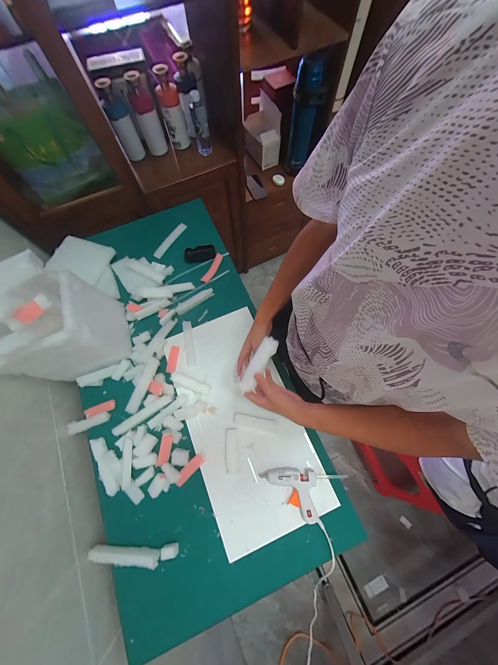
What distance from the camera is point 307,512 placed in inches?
21.21

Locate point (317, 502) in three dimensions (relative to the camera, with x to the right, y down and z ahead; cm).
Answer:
(16.9, 42.2, 55.3)

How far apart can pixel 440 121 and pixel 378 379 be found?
25.4 centimetres

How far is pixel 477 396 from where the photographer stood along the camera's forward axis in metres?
0.192

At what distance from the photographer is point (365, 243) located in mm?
221

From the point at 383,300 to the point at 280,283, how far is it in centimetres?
29.0

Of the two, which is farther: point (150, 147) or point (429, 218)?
point (150, 147)

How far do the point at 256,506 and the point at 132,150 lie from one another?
1.297 meters

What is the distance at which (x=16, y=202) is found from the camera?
703 millimetres

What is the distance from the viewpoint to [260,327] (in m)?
0.562

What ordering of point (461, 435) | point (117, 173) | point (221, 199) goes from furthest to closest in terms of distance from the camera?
1. point (221, 199)
2. point (117, 173)
3. point (461, 435)

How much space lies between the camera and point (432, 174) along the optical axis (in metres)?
0.159

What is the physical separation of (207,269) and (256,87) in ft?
3.772

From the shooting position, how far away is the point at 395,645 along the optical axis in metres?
1.006

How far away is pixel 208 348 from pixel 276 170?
3.418 ft

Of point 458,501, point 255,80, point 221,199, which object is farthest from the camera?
point 255,80

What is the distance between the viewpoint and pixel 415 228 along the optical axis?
7.22 inches

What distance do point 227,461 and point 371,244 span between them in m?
0.601

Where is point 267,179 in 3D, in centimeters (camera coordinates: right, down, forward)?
(10.3, -84.1, 122.7)

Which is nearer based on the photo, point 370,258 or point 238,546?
point 370,258

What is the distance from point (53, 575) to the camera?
486 mm

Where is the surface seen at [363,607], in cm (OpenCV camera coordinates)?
(56.4, 135.5, 110.1)

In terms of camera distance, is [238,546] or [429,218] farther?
[238,546]
